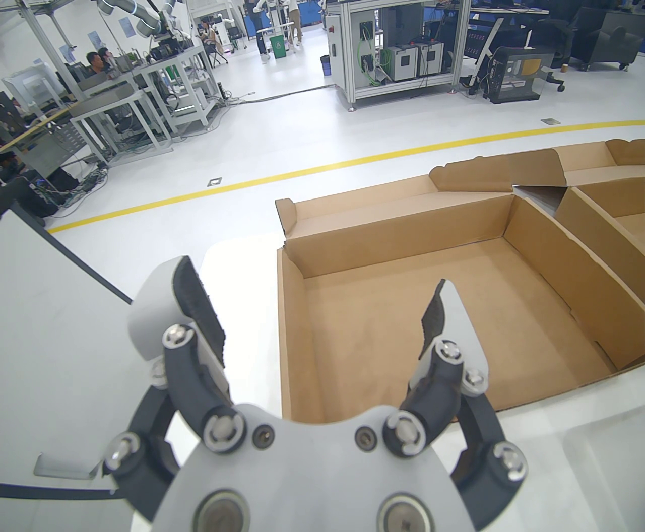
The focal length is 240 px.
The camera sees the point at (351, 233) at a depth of 318 mm.
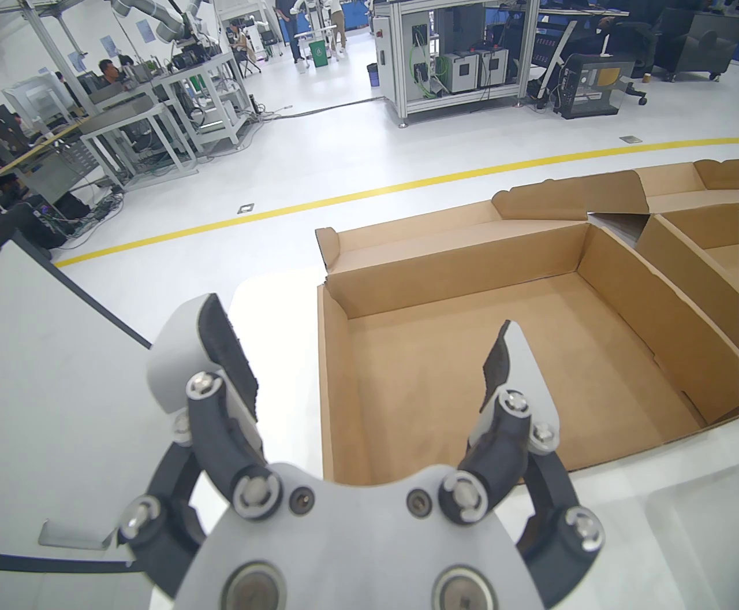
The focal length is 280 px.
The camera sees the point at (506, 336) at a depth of 106 mm.
